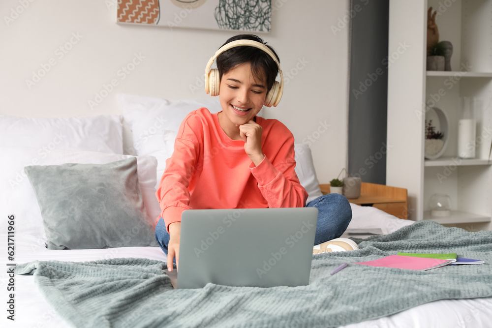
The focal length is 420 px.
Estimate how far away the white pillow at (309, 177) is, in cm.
217.6
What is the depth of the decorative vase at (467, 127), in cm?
252.0
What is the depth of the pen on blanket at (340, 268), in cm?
97.3
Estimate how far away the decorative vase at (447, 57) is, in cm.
246.7
